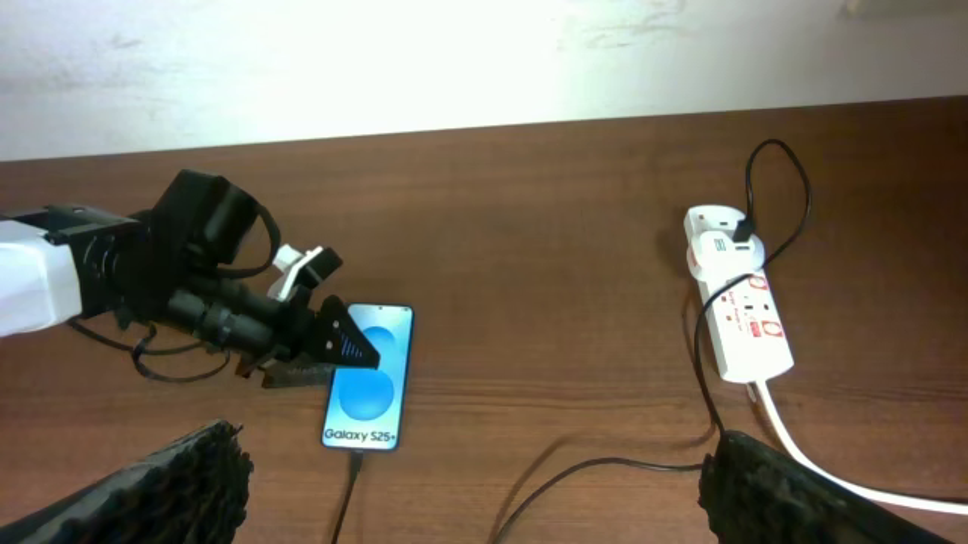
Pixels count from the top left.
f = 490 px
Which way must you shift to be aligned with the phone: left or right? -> left
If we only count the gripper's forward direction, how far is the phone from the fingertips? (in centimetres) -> roughly 31.5 cm
